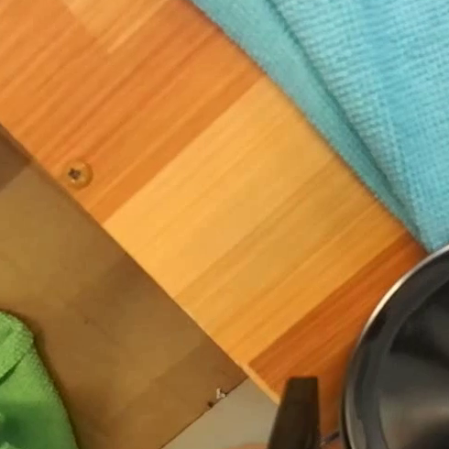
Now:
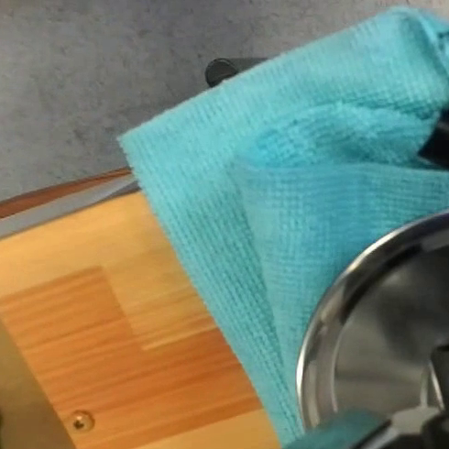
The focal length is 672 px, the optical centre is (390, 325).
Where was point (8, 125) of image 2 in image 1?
hidden
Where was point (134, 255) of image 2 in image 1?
out of view
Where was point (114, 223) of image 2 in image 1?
out of view
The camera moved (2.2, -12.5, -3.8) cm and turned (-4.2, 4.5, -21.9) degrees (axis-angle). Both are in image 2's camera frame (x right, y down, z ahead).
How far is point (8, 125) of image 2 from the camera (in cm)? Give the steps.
In image 1: hidden, so can't triangulate
Depth ≈ 74.8 cm
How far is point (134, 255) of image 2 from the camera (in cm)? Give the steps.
In image 1: out of view, so can't triangulate
Depth ≈ 20.4 cm
